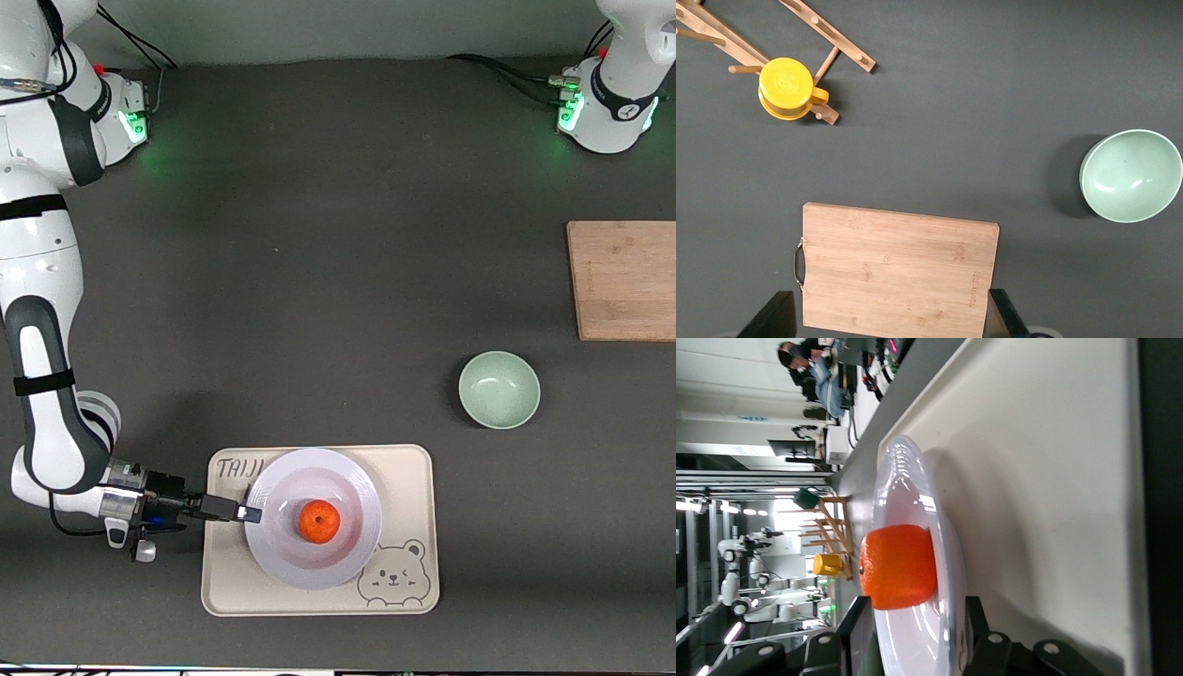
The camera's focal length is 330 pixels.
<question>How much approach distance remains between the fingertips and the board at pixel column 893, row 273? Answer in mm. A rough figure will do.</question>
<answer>Close to 397 mm.</answer>
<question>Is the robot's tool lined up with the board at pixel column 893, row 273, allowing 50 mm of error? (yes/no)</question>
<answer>No</answer>
